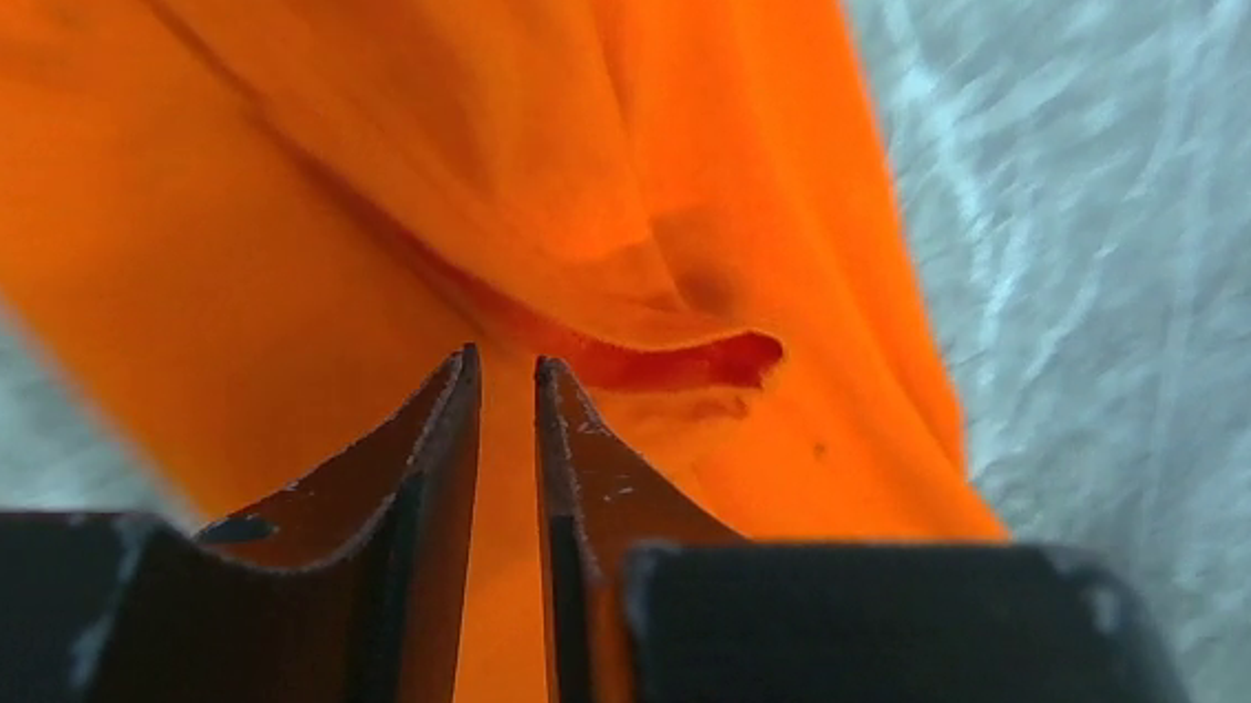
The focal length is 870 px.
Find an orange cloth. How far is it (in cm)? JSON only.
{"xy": [306, 60], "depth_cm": 16.6}
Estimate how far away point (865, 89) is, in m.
0.221
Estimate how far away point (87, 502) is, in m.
0.169
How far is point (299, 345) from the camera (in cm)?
17.5
